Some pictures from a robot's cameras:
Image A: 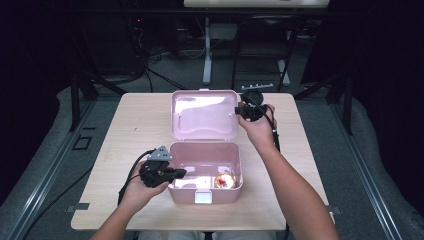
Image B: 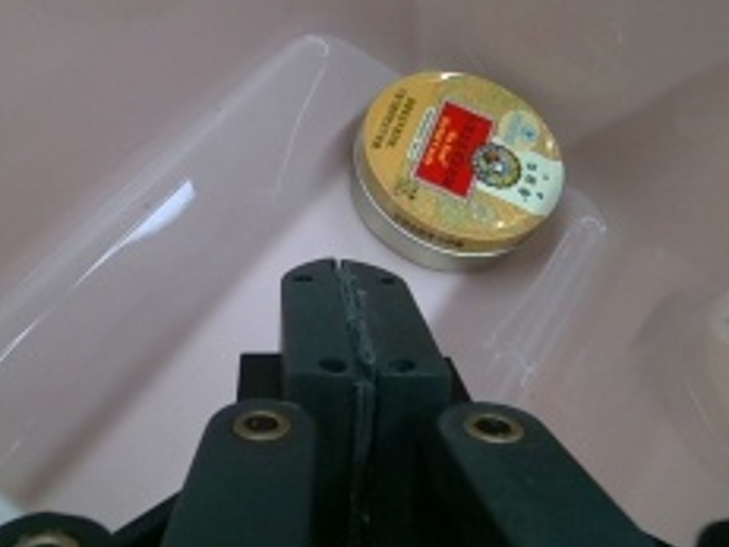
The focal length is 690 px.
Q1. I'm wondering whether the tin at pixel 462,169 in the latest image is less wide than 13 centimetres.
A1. yes

